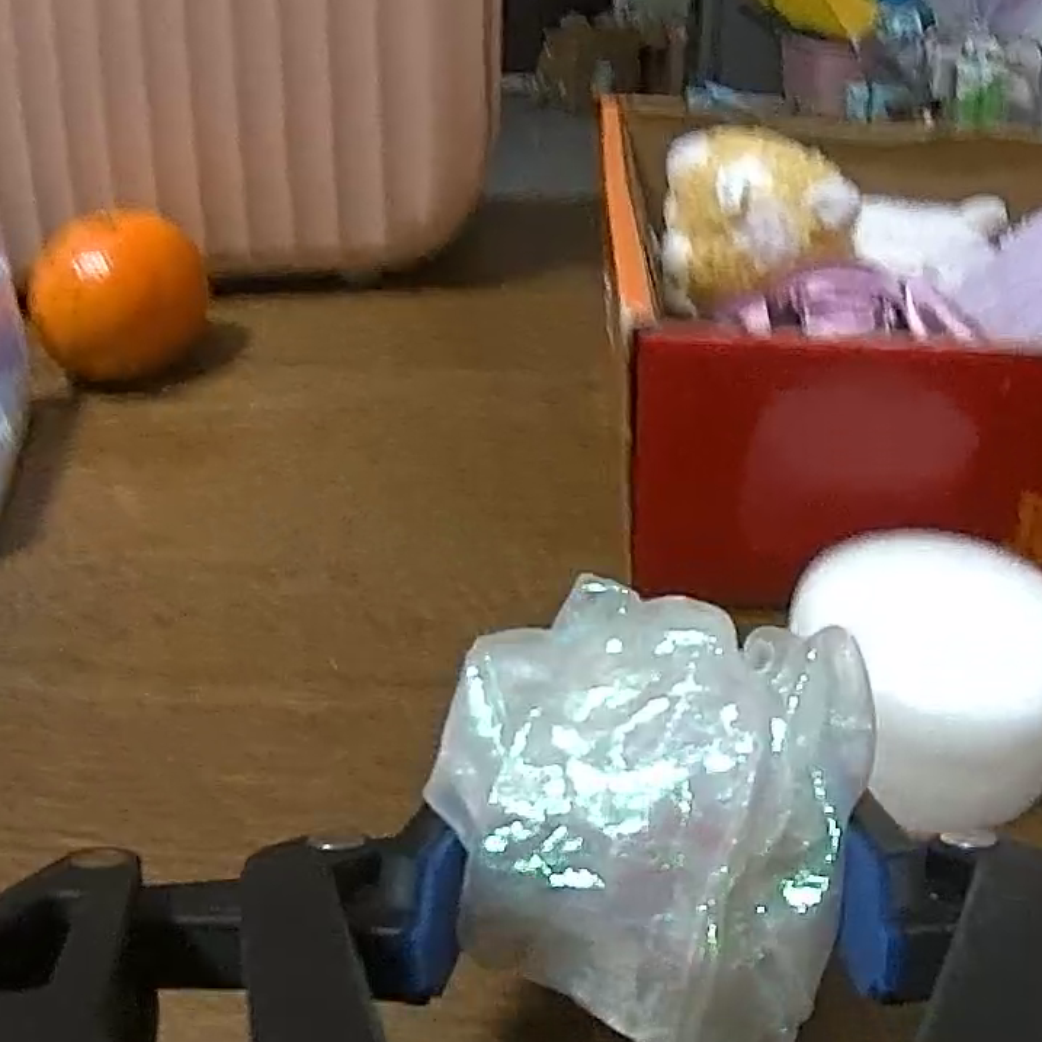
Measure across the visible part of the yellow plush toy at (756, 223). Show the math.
Actual span ≈ 5.5 cm
Opposite edges: (664, 216), (853, 231)
Span in pixels = √((853 − 664)² + (231 − 216)²) = 190 px
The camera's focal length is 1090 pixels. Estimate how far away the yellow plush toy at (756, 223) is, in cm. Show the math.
Distance from the camera = focal length × actual span / span in pixels = 1090 × 5.5 / 190 = 31.6 cm
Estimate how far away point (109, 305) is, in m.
0.311
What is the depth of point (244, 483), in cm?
28.6
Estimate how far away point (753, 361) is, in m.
0.210
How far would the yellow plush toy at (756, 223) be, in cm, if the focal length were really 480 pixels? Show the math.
Distance from the camera = focal length × actual span / span in pixels = 480 × 5.5 / 190 = 13.9 cm
